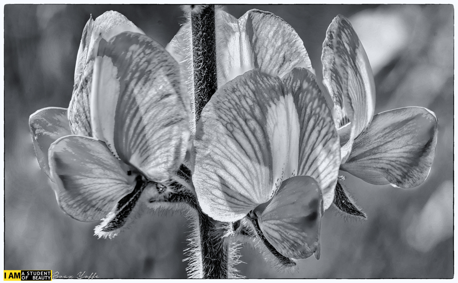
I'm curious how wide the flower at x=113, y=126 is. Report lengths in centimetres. 1.9 cm
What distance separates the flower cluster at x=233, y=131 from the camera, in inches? I'd say 2.7 in.
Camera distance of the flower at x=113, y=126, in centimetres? I'd say 7.2 cm.
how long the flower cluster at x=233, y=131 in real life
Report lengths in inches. 2.0 in, roughly.
